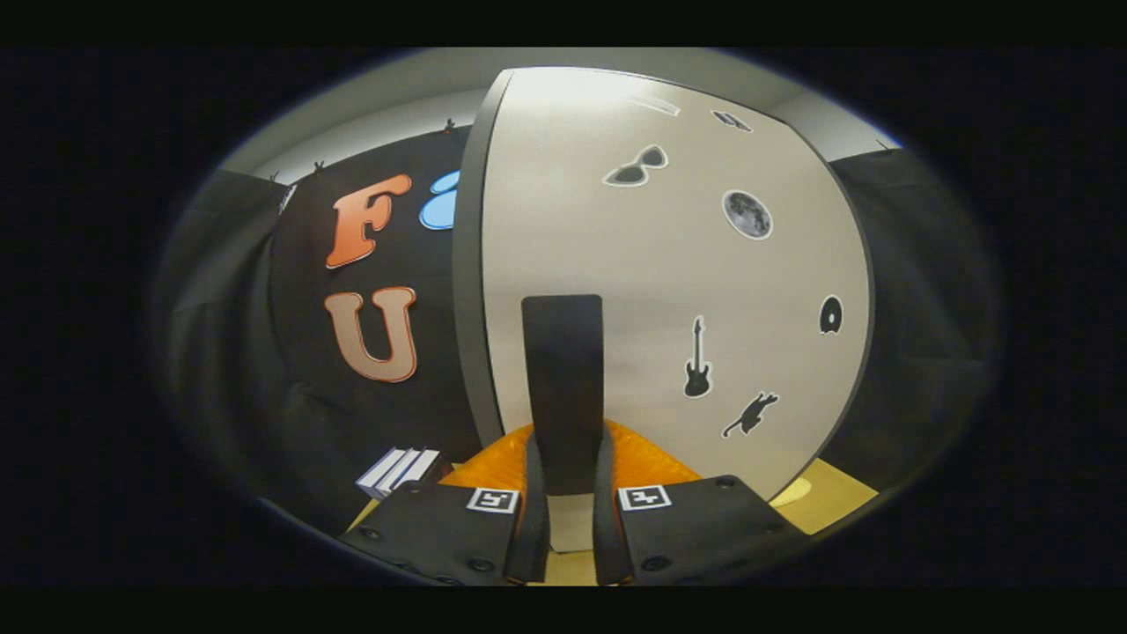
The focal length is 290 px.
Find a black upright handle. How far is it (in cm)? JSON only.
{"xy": [563, 369], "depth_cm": 11.1}
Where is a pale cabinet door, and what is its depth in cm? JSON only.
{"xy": [634, 264], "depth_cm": 15.1}
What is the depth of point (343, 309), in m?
0.58
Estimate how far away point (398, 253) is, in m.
0.61
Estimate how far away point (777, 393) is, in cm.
18.3
